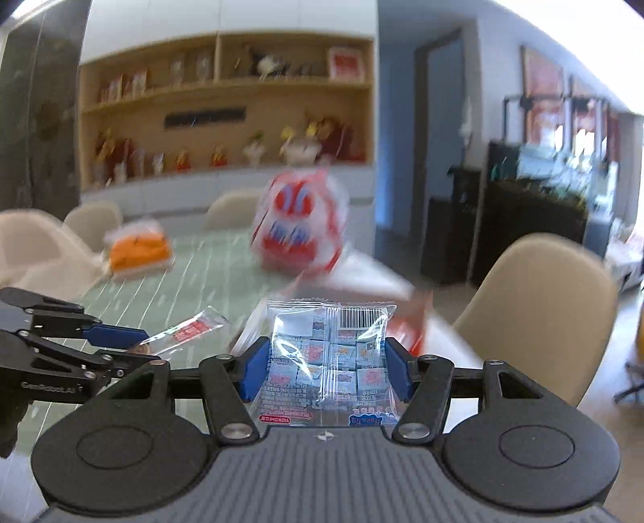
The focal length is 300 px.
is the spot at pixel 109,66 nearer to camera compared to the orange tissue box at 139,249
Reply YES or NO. NO.
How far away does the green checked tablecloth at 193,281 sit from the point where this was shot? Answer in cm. 59.2cm.
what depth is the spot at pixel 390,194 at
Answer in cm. 320.4cm.
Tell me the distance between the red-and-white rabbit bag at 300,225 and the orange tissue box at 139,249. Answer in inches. 15.2in.
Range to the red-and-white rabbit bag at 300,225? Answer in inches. 23.1in.
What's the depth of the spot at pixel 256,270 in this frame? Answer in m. 0.647m.
